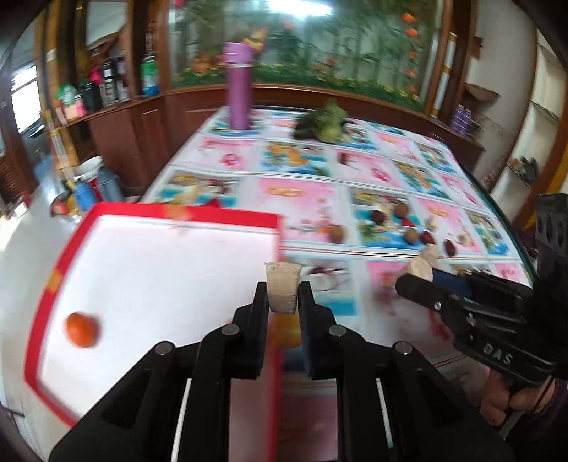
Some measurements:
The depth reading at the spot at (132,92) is 37.2 in.
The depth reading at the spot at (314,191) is 12.9 in.
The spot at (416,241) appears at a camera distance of 10.8 in.
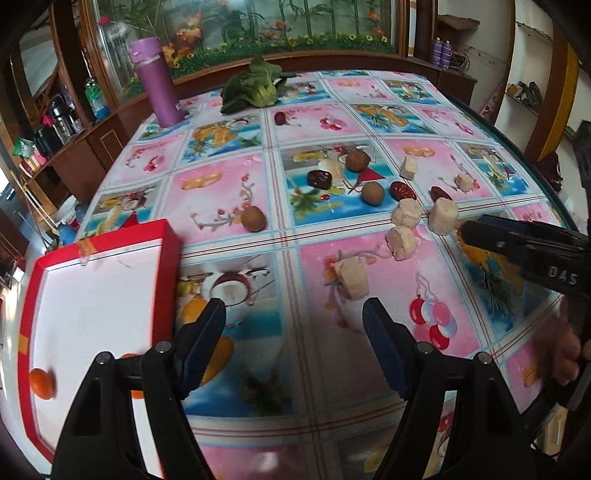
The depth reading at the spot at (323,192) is 8.7 in.
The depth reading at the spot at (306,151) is 10.4 in.
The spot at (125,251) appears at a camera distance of 7.2 in.
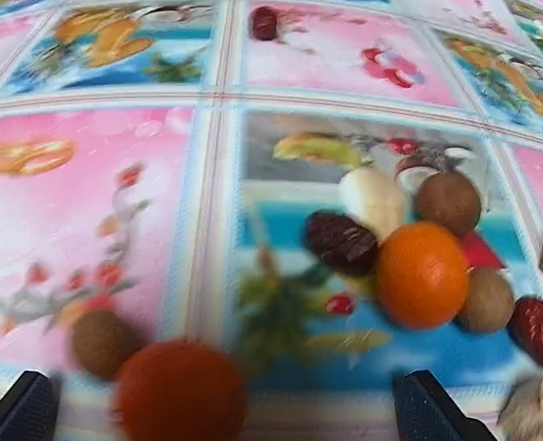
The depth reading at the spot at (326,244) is 5.1 in.
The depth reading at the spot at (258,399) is 4.2 in.
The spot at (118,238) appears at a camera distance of 5.4 in.
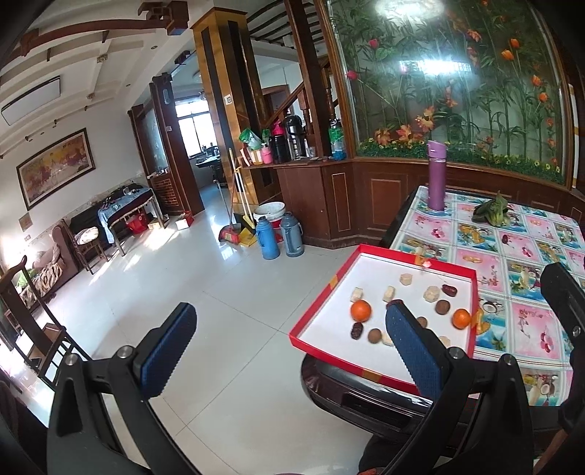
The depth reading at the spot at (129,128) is 134.0 in.
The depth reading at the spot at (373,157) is 56.4 in.
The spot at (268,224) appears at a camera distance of 70.4 in.
